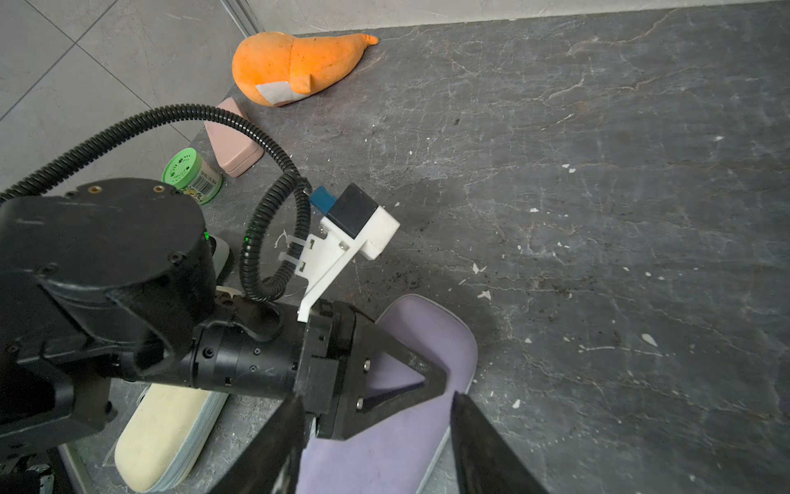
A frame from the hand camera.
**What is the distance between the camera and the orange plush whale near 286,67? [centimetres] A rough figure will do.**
about 40cm

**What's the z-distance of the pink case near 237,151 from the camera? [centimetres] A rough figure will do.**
about 42cm

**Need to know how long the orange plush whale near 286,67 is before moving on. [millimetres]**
about 178mm

